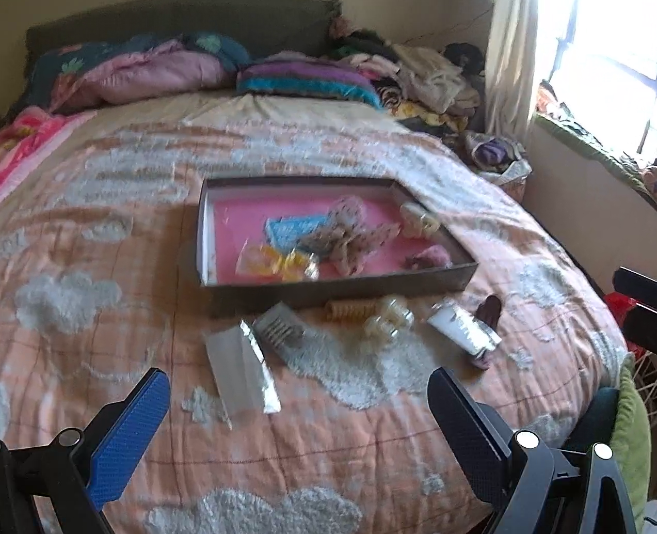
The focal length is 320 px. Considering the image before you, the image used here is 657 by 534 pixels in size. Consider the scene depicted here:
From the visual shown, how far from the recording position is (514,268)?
16.85 inches

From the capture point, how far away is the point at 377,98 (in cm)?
131.4

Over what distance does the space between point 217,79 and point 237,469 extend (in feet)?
4.610

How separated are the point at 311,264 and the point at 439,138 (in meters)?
1.742

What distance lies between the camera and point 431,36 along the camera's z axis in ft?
6.107

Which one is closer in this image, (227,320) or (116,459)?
(116,459)

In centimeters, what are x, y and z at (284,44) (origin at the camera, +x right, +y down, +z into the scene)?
(-24.0, -143.7, 167.3)

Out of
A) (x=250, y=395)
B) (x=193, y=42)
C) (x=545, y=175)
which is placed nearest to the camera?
(x=250, y=395)

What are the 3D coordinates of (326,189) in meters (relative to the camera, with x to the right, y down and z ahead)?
(-0.001, -0.118, 0.473)

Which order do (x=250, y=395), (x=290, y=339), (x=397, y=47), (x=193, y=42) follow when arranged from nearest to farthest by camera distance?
(x=250, y=395) < (x=290, y=339) < (x=193, y=42) < (x=397, y=47)

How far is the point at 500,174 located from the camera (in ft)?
4.749

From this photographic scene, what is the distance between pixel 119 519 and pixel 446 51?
2.531 meters

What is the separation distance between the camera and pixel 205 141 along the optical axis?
1.970ft

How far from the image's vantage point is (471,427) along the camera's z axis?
0.253 feet

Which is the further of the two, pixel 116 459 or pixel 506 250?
pixel 506 250

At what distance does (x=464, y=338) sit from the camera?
291mm

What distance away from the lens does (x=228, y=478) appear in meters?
0.174

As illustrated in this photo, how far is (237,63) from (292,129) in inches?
28.45

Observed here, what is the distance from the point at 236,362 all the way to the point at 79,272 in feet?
0.728

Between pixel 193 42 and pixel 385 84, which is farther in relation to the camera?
pixel 385 84

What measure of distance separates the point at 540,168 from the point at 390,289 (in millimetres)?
1840

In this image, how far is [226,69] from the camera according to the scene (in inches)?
44.51

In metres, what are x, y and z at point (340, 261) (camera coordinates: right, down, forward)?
(0.013, -0.006, 0.339)
